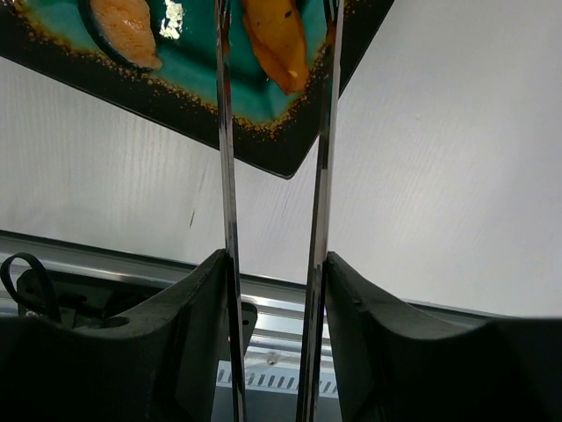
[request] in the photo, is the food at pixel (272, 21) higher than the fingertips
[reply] yes
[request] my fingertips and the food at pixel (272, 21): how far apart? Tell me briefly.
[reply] roughly 135 mm
